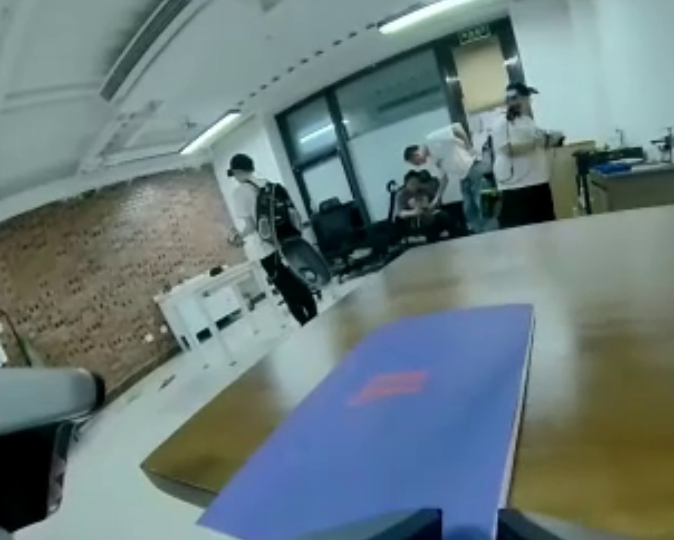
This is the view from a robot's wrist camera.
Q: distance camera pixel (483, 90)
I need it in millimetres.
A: About 3526mm.
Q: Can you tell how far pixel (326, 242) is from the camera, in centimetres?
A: Looks like 513.4cm.
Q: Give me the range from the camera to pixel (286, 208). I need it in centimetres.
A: Looks like 259.5cm.
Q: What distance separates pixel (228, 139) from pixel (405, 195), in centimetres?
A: I'd say 307.3cm.
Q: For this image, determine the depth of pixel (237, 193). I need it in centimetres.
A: Estimated at 259.6cm.
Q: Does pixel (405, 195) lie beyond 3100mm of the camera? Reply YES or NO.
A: YES
